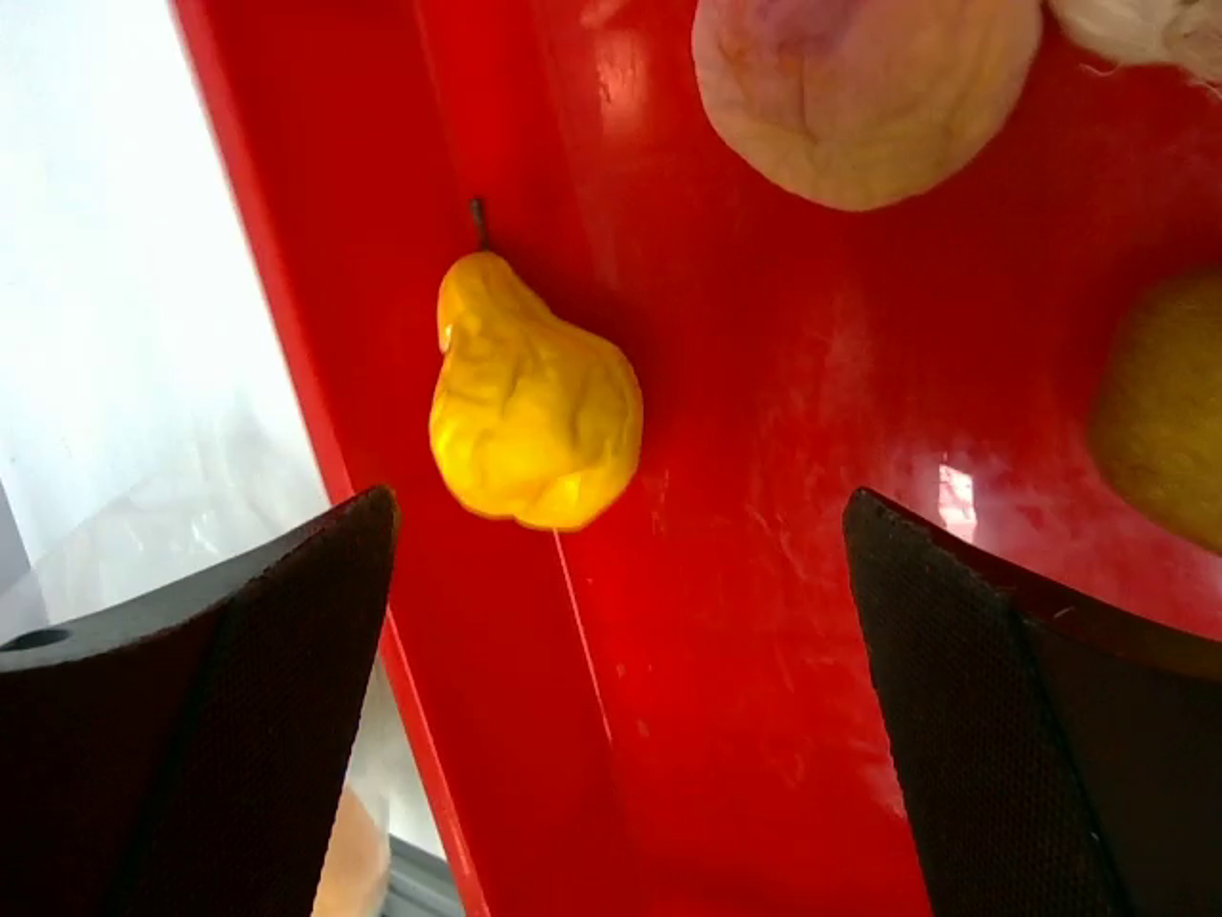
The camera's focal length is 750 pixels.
Distance between the glossy red tray near (764, 574) and the wrinkled yellow pear near (531, 411) please
Give it in centimeters.

roughly 8.8 centimeters

What's the wrinkled yellow pear's width (centimeters)?

roughly 5.6 centimeters

